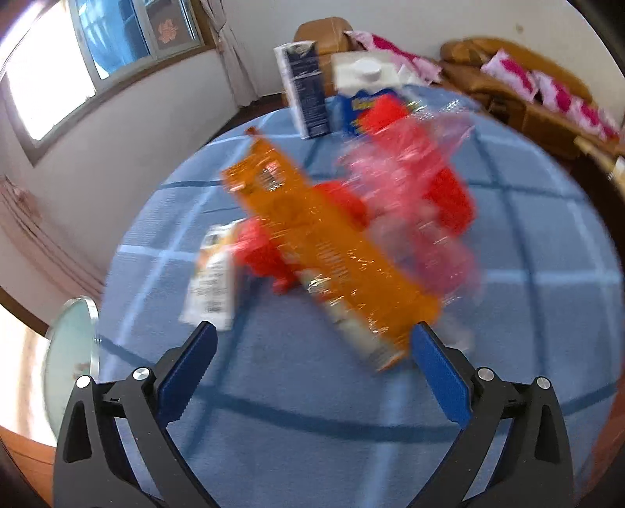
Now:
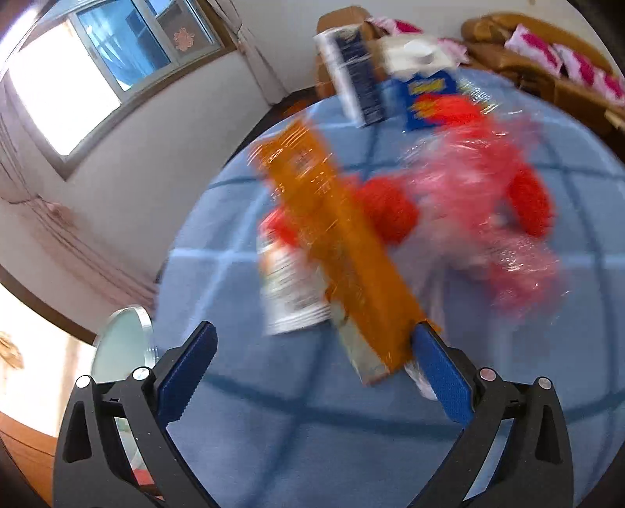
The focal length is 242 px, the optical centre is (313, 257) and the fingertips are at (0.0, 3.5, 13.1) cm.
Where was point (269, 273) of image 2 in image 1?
[198, 273]
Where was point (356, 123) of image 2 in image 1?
[301, 135]
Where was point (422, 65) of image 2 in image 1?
[367, 83]
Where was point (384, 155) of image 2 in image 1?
[321, 167]
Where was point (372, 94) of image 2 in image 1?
[318, 108]
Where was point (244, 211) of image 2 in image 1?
[185, 214]
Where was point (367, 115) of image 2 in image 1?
[311, 128]
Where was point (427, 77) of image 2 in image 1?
[371, 94]
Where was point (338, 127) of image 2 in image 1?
[286, 138]
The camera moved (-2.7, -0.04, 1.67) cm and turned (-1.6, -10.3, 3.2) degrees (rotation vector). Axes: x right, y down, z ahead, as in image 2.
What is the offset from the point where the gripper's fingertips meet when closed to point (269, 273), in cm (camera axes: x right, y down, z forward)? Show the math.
In image 1: (198, 273)
Lens distortion: too large to triangulate
Depth ≈ 16.7 cm
Right of the camera = (x − centre x) × depth / focal length = (269 − 313) × 16.7 / 242 = -3.0 cm
Down from the camera = (y − centre y) × depth / focal length = (273 − 257) × 16.7 / 242 = 1.1 cm
From the fingertips = (right, down, depth) − fingertips = (-3.0, 1.1, 16.7) − (0.0, 3.5, 13.1) = (-3.0, -2.4, 3.6) cm
If I closed now, would that point be between the fingertips? no
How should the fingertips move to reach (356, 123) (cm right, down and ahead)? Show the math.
In image 1: (301, 135)
Lens distortion: too large to triangulate
Depth ≈ 27.0 cm
Right of the camera ≈ 5.5 cm
Down from the camera ≈ -17.0 cm
From the fingertips = (right, down, depth) − fingertips = (5.5, -17.0, 27.0) − (0.0, 3.5, 13.1) = (5.5, -20.5, 13.9) cm
If I closed now, would that point be between the fingertips? no
